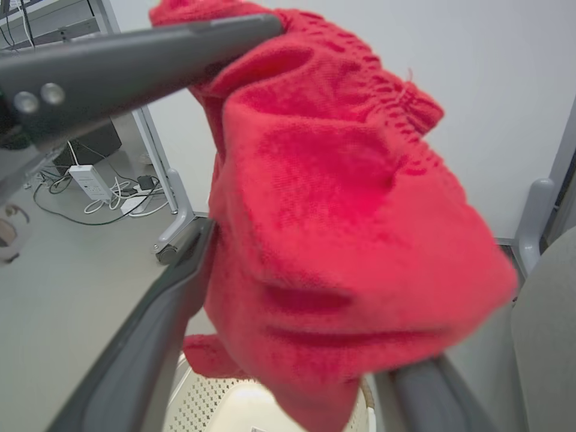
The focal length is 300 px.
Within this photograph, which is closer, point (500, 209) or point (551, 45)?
point (551, 45)

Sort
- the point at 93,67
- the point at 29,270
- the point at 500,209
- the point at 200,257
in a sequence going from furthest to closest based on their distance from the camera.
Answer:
the point at 29,270 → the point at 500,209 → the point at 200,257 → the point at 93,67

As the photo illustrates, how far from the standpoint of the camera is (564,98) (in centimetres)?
50.9

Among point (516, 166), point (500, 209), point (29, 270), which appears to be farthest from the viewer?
point (29, 270)

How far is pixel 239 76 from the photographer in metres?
0.080

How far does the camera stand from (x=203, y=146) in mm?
826

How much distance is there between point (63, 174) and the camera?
1.610 meters

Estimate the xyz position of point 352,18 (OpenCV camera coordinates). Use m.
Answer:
(0.120, -0.371, 0.541)

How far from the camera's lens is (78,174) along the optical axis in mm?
1158

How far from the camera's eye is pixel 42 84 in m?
0.063

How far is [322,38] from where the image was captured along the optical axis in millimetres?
82

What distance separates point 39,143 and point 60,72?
0.060ft

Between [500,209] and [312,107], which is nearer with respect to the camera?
[312,107]

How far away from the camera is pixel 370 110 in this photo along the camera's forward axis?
8.3 centimetres

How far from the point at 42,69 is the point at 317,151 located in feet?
0.222

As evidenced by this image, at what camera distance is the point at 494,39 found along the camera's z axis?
1.622ft

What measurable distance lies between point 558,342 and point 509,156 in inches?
15.78

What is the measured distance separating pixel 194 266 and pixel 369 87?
0.233ft

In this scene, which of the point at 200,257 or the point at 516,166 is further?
the point at 516,166

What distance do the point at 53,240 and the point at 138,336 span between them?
4.549ft

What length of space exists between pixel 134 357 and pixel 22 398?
0.866 m

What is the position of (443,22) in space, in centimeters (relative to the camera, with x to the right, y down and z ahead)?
(27.1, -33.8, 50.3)

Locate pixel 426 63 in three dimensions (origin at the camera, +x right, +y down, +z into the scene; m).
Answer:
(0.260, -0.286, 0.547)
